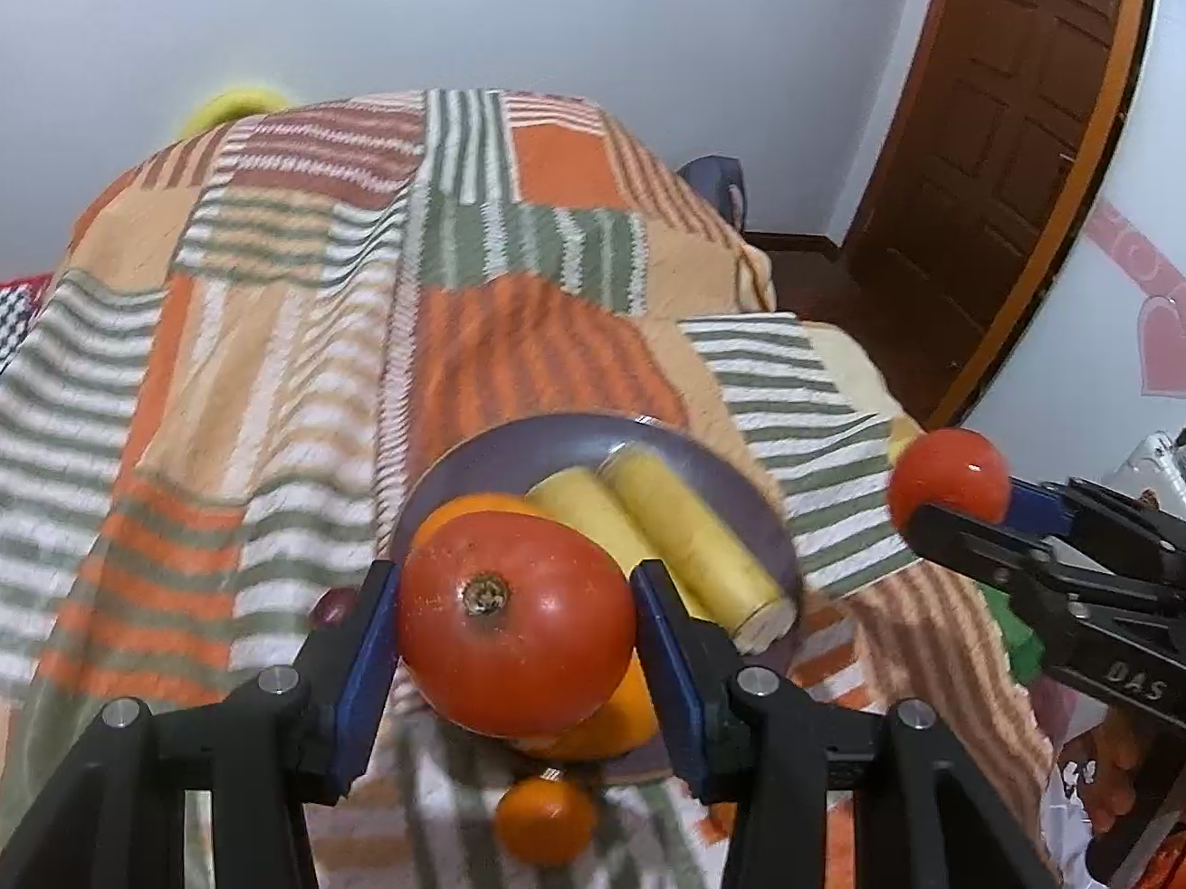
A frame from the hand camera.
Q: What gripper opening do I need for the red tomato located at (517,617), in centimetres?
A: About 4.6 centimetres across.
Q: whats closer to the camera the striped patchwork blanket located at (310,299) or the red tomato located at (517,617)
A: The red tomato sits closer.
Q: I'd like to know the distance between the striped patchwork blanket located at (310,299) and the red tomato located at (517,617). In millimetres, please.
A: Just about 348 millimetres.
